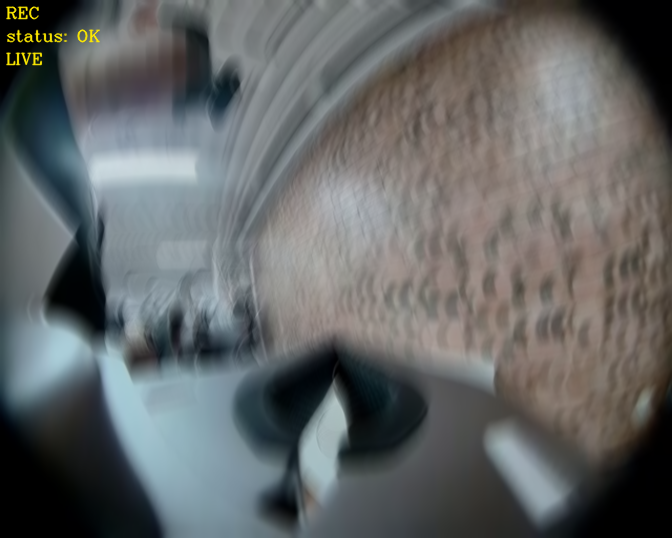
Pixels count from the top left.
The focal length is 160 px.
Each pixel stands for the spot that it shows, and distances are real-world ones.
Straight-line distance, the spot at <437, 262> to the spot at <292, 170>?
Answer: 4.9 ft
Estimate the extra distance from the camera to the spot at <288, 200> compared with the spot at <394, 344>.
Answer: 2.5 ft
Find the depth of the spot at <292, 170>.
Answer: 4.6 ft
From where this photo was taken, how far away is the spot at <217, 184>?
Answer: 6.6 ft
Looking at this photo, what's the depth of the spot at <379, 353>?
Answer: 0.3 ft
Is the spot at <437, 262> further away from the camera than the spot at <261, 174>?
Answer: nope
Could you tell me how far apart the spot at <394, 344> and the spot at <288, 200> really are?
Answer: 4.8 ft
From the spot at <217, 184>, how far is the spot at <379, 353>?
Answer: 9.9 ft
